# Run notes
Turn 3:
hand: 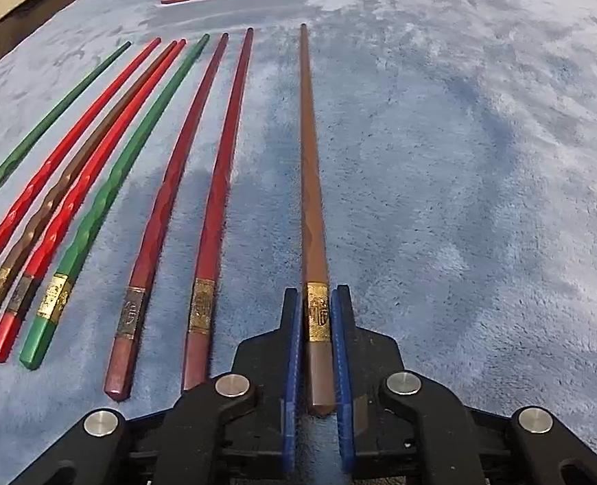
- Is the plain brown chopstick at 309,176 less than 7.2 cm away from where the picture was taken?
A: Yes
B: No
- B
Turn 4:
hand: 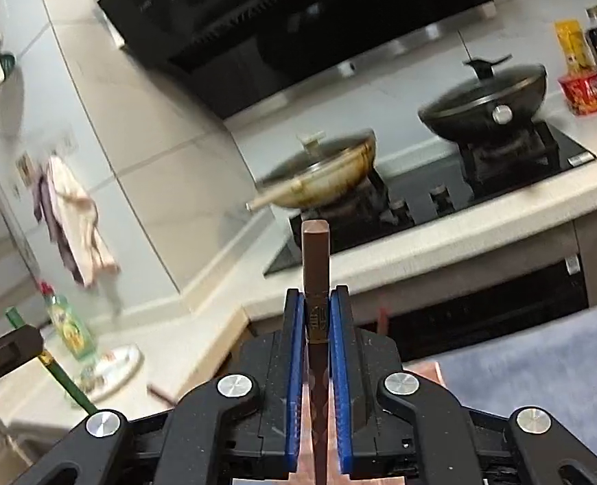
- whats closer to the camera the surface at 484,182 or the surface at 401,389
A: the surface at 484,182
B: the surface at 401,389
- B
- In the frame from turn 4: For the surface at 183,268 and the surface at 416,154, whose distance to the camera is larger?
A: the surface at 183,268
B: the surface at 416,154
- B
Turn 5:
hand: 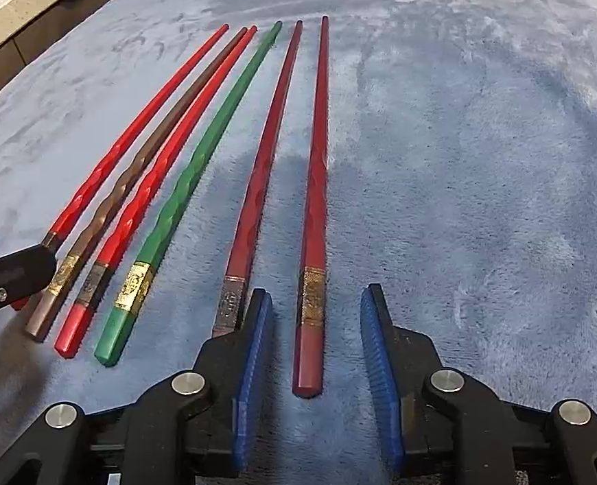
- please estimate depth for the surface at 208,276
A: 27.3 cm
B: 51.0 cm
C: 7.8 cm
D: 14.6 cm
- D
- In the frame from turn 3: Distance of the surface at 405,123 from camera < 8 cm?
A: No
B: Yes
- A
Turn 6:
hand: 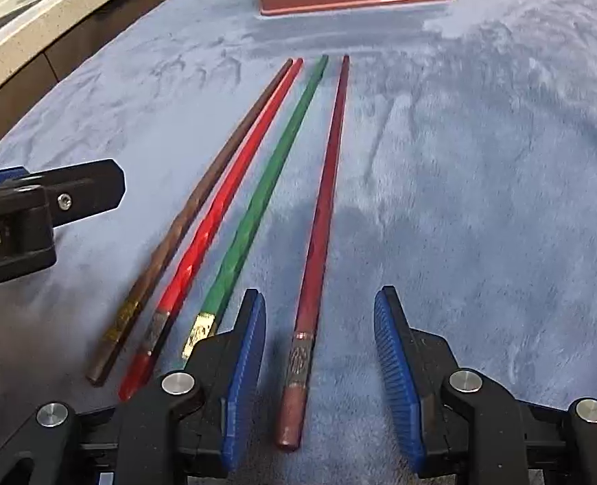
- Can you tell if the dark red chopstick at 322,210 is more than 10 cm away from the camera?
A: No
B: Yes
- B
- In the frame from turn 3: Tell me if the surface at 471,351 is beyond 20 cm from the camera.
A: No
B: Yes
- A
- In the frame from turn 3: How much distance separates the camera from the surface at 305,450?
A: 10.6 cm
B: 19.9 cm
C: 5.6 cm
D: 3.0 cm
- A
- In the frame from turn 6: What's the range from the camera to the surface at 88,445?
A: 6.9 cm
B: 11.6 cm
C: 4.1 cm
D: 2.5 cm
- A
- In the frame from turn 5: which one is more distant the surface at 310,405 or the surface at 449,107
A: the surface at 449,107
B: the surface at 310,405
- A
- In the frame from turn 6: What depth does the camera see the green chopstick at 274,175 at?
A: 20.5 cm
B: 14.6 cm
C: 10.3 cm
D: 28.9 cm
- A
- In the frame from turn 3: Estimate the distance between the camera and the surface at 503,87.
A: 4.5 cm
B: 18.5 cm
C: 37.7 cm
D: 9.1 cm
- B
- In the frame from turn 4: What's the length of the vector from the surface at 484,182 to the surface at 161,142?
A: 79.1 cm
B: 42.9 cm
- A
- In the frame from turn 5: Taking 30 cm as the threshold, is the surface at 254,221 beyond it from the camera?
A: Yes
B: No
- B
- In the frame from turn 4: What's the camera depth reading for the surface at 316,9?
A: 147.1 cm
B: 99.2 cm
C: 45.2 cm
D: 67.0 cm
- B
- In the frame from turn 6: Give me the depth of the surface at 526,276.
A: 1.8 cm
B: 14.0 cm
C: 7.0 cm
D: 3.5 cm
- B
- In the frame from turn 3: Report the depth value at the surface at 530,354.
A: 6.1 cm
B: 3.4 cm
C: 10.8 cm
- C
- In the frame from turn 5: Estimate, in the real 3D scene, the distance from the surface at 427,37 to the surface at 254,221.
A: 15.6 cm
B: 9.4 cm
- A
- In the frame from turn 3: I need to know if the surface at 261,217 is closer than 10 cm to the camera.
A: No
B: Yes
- A
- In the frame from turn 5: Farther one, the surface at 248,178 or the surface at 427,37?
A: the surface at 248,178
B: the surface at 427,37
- B
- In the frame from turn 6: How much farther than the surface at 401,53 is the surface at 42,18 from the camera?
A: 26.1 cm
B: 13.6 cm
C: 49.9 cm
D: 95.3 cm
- B
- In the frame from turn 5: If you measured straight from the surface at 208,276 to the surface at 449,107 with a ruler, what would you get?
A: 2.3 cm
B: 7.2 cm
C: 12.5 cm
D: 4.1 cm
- C
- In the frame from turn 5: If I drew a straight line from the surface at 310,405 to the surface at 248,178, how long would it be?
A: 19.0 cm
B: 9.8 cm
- B
